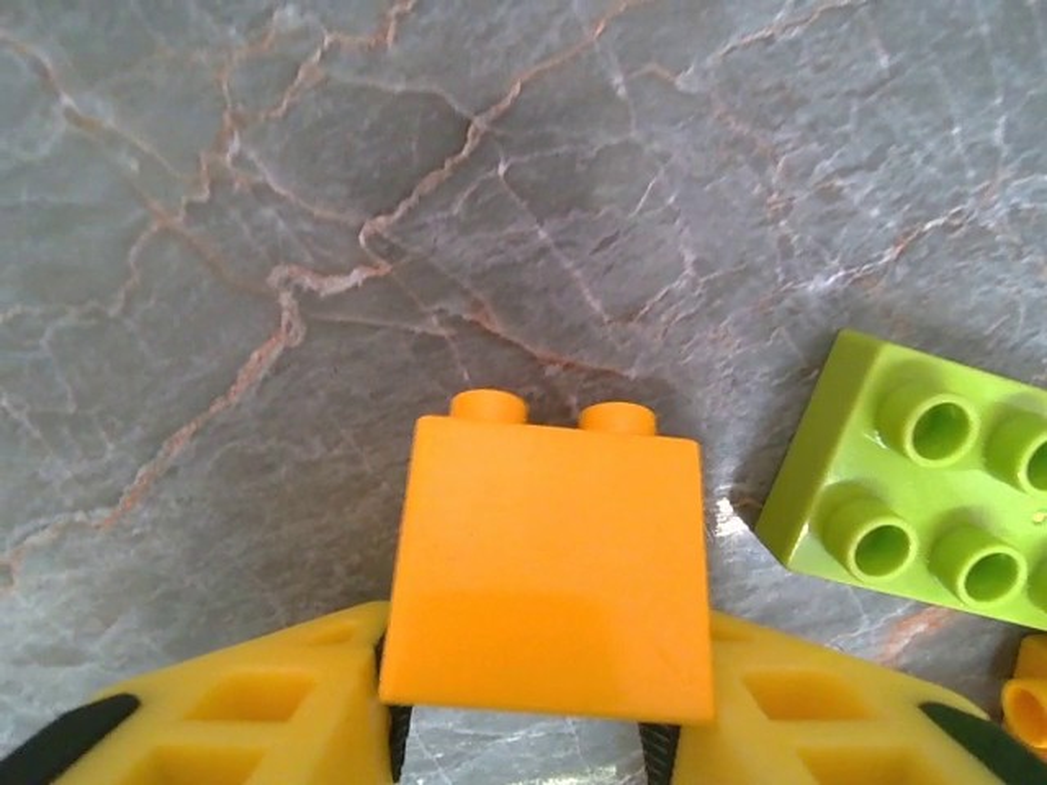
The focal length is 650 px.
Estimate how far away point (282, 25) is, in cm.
6.9
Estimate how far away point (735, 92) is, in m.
0.075
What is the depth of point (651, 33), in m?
0.073
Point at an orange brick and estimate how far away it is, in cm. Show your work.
Location: (550, 592)
Edges: (400, 543), (703, 565)
Apparent size = √((703 − 400)² + (565 − 543)²) = 304 px
Actual size ≈ 3.1 cm
Depth = focal length × actual size ÷ apparent size = 650 × 3.1 ÷ 304 = 6.6 cm
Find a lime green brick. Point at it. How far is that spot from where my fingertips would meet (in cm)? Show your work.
Where the fingertips would meet: at (523, 632), depth ≈ 9.4 cm
Lime green brick: at (910, 489), depth ≈ 8.0 cm
Forward = object depth − fingertip depth = 8.0 − 9.4 = -1.4 cm
Right of the fingertips ≈ 4.8 cm
Down from the fingertips ≈ -2.3 cm
Total distance = √(forward² + right² + down²) = √((-1.4)² + 4.8² + (-2.3)²) = 5.5 cm
